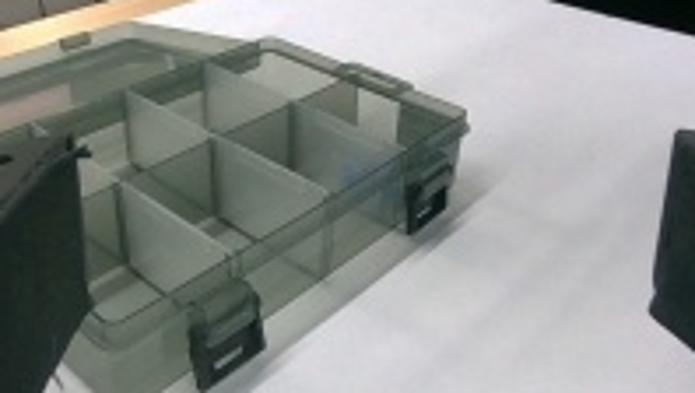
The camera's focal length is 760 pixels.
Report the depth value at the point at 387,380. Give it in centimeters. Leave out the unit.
26.6
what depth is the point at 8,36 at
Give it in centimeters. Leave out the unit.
55.7
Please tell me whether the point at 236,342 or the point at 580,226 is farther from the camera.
point at 580,226
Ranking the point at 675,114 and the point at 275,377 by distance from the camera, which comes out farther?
point at 675,114
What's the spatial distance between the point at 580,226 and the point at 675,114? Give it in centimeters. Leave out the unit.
15.6
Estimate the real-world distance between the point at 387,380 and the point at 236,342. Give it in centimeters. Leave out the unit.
5.3
